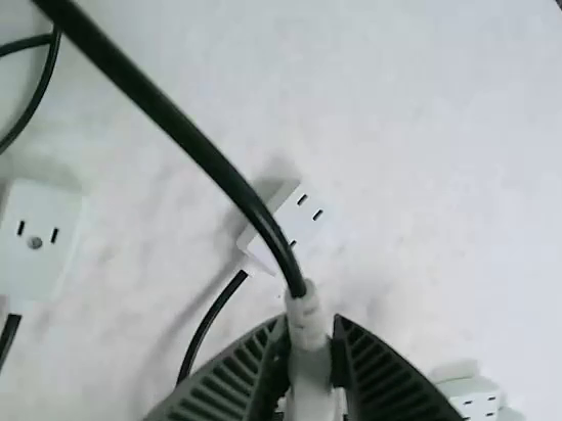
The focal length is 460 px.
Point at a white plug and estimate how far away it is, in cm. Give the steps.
Position in the image: (476, 398)
Edges: (460, 379), (496, 420)
Size in pixels = sqrt((496 - 460)^2 + (420 - 379)^2) = 55 px
Physical size: about 3.9 cm
Depth = focal length * physical size / size in pixels = 460 * 3.9 / 55 = 32.6 cm
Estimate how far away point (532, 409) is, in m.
0.38
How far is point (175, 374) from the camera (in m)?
0.25
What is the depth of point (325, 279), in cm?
28.6
